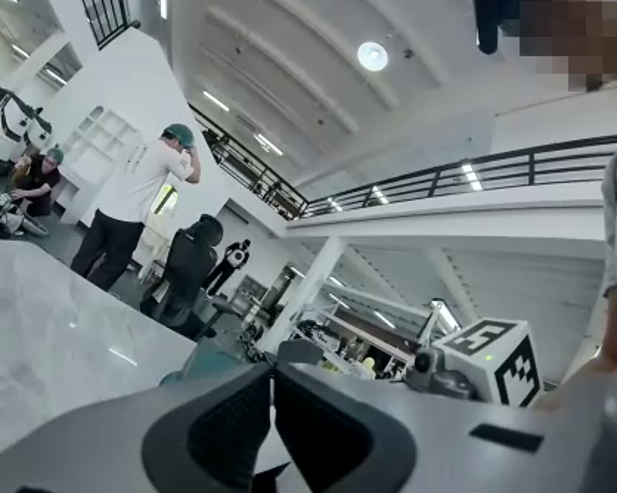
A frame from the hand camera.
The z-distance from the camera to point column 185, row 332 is 1355 millimetres.
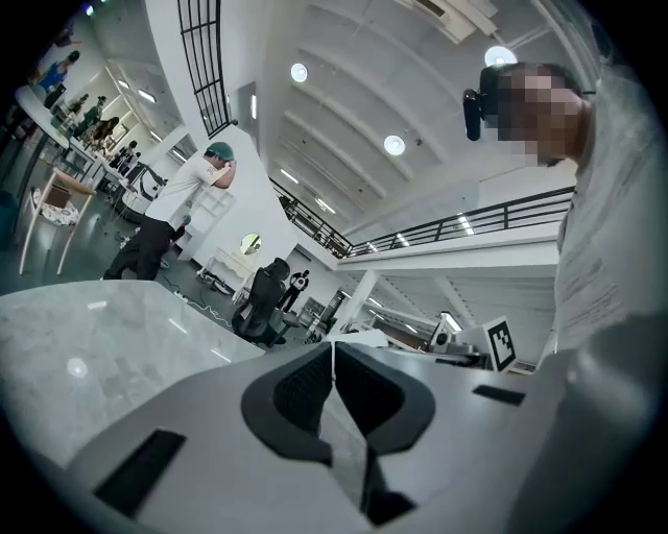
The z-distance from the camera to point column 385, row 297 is 4954 millimetres.
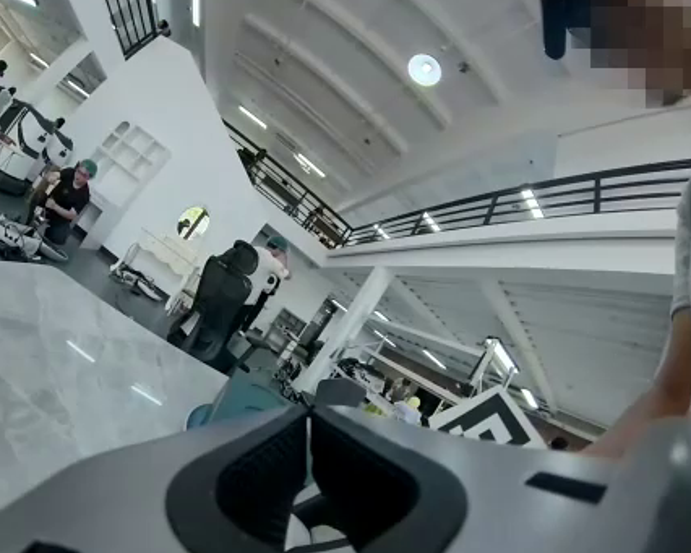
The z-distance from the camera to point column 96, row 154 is 2308 millimetres.
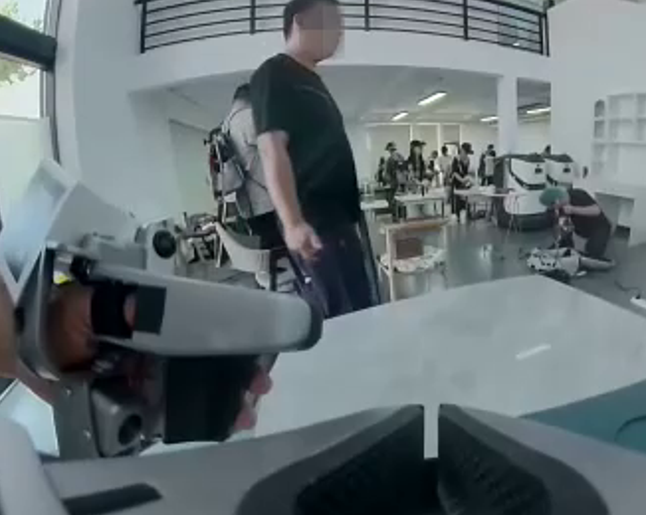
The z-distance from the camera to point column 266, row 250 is 1716 millimetres.
